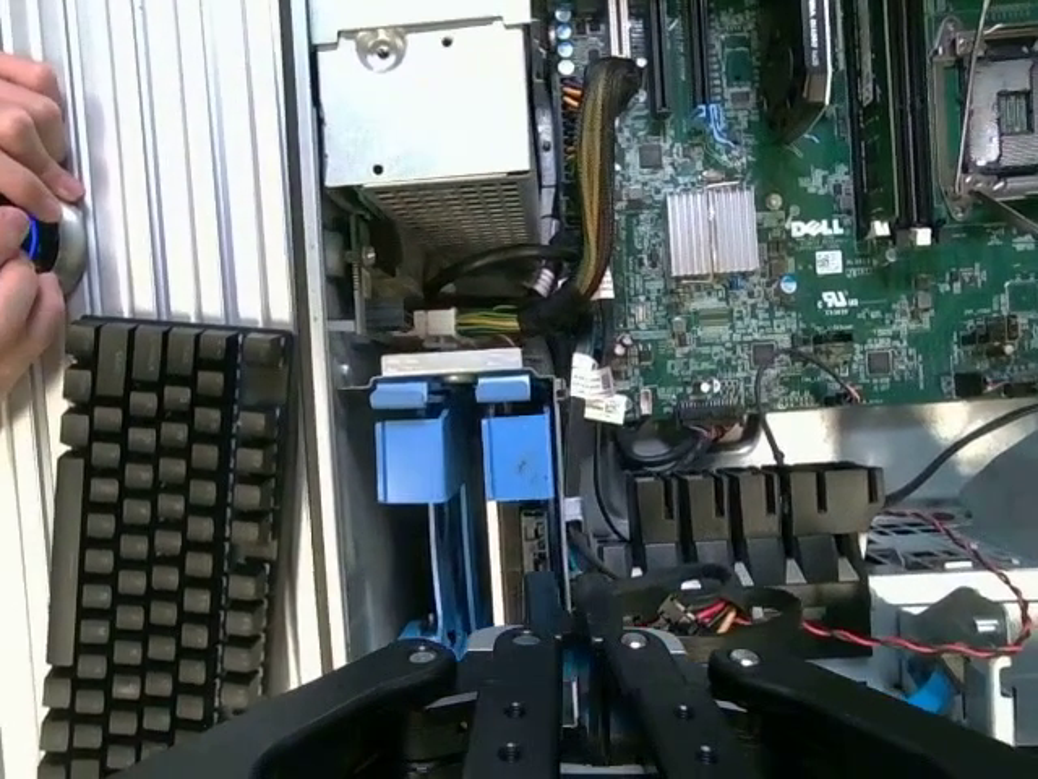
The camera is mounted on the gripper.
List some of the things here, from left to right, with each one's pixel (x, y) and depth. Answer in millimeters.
black keyboard: [171, 502]; 338 mm
blue plastic drive bracket: [419, 460]; 202 mm
blue plastic drive bracket: [495, 388]; 197 mm
black cable bundle: [505, 257]; 255 mm
blue plastic drive bracket: [518, 450]; 201 mm
black cable bundle: [612, 83]; 255 mm
silver heat sink: [712, 231]; 323 mm
green motherboard: [865, 266]; 327 mm

